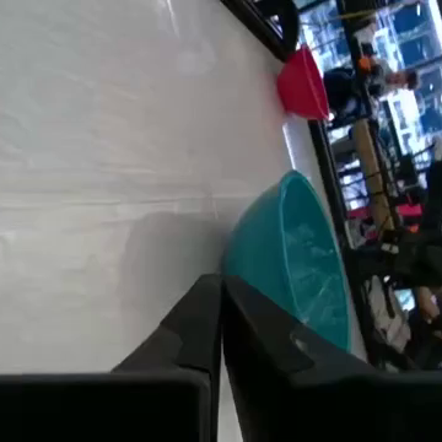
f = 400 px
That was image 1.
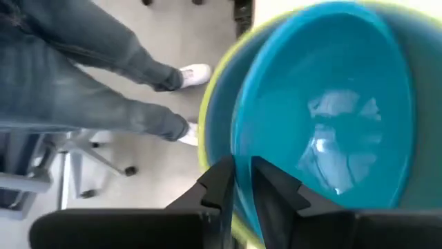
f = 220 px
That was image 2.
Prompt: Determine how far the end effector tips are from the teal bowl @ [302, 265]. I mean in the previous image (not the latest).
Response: The teal bowl @ [302, 265] is 0.262 m away.

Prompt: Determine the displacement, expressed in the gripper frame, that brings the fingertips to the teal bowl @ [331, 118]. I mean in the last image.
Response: Approximately 0.068 m to the right, 0.005 m up and 0.054 m forward.

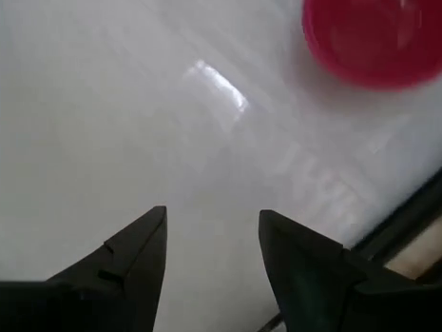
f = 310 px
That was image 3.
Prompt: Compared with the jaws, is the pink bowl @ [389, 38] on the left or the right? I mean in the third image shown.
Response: Should be right.

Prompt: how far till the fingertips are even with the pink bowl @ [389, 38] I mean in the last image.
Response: Close to 0.162 m.

